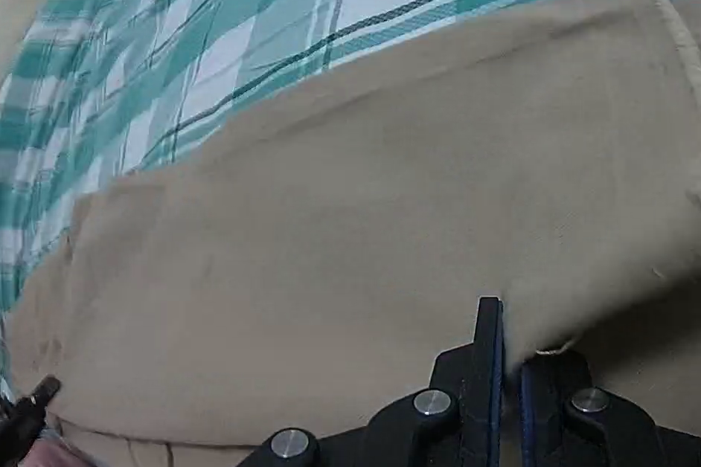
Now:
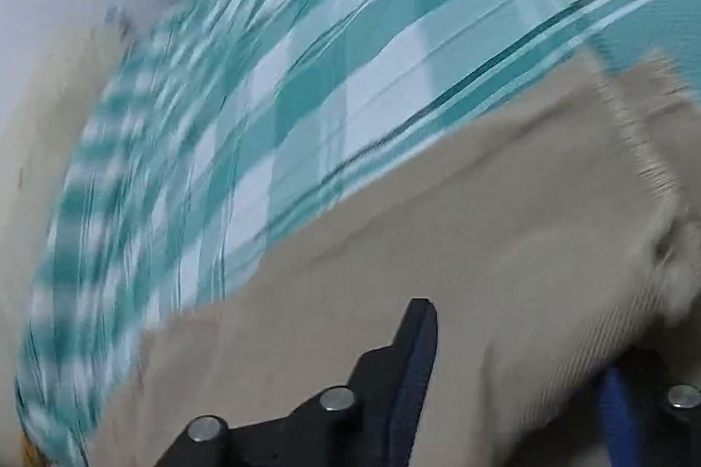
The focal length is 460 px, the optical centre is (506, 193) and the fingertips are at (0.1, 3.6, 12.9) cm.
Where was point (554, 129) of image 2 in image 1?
[598, 37]
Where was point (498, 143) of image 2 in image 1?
[532, 39]
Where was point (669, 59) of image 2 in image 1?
out of view
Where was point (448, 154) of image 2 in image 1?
[471, 40]
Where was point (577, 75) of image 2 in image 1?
out of view
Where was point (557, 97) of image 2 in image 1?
[607, 5]
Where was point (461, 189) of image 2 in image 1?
[482, 80]
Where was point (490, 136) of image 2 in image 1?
[525, 30]
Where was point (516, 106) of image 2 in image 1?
[556, 5]
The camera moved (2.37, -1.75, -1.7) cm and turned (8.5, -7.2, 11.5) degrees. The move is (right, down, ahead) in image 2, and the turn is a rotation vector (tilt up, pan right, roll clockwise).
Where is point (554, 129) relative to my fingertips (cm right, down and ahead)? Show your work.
In image 1: (598, 37)
Lens distortion: small
Without the rotation = (598, 37) rotated by (-8.5, 7.2, -11.5) degrees = (628, 86)
Disparity in x = 628 - 554 = 74 px
Pixels from centre = 628 - 506 = 122 px
Depth = (focal length × move right - pixels from centre × move ahead) / disparity = (460 × 2.37 - 122 × (-1.7)) / 74 = (1090.2 - (-207.4)) / 74 = 1297.6 / 74 = 17.5 cm
Right of the camera = (x - centre x) × depth / focal length = (554 - 506) × 17.5 / 460 = 1.8 cm
Down from the camera = (y - centre y) × depth / focal length = (129 - 193) × 17.5 / 460 = -2.4 cm
Offset = (right, down, depth) - fingertips = (1.8, -2.4, 17.5) - (0.1, 3.6, 12.9) = (1.7, -6.0, 4.6) cm
Between the fingers? no
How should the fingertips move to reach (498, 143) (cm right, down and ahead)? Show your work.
In image 1: (532, 39)
Lens distortion: small
Without the rotation = (532, 39) rotated by (-8.5, 7.2, -11.5) degrees = (564, 103)
Disparity in x = 564 - 498 = 66 px
Pixels from centre = 564 - 506 = 58 px
Depth = (focal length × move right - pixels from centre × move ahead) / disparity = (460 × 2.37 - 58 × (-1.7)) / 66 = (1090.2 - (-98.6)) / 66 = 1188.8 / 66 = 18.0 cm
Right of the camera = (x - centre x) × depth / focal length = (498 - 506) × 18.0 / 460 = -0.3 cm
Down from the camera = (y - centre y) × depth / focal length = (143 - 193) × 18.0 / 460 = -2.0 cm
Offset = (right, down, depth) - fingertips = (-0.3, -2.0, 18.0) - (0.1, 3.6, 12.9) = (-0.4, -5.6, 5.1) cm
Between the fingers? no
